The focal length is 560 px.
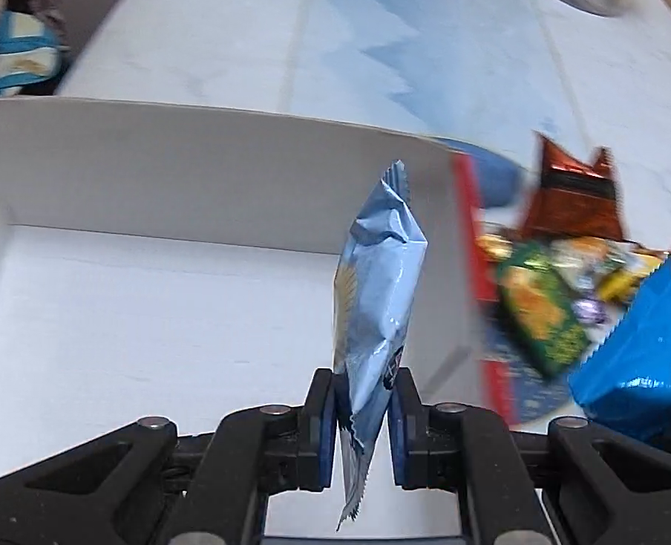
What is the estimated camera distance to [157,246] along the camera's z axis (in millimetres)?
343

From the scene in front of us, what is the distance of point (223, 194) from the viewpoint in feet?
1.040

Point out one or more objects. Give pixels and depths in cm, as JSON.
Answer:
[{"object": "dark red-brown foil bag", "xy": [575, 194], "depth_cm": 38.1}, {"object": "green biscuit pack", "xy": [538, 320], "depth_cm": 34.1}, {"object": "desk", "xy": [442, 53], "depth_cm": 52.1}, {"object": "pale blue foil packet", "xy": [378, 290], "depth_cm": 12.9}]

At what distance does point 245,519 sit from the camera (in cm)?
6.6

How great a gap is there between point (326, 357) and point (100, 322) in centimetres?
13.7

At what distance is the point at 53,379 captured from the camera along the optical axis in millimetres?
285

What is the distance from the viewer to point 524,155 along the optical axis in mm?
459

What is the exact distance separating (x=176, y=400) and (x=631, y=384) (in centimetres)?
23.6

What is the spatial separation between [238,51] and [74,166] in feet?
0.755

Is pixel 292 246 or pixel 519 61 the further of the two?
pixel 519 61

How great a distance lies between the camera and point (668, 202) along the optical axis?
468 millimetres

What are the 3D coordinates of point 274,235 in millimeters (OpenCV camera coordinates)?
(-38, -23, 346)

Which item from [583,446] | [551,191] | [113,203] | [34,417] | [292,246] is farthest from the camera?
[551,191]

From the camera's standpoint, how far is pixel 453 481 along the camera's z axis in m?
0.097

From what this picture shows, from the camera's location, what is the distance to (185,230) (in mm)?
341

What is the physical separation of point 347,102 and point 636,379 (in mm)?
368

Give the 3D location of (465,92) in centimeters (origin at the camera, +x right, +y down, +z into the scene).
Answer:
(12.1, -16.8, 49.2)

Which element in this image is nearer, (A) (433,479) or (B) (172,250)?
(A) (433,479)
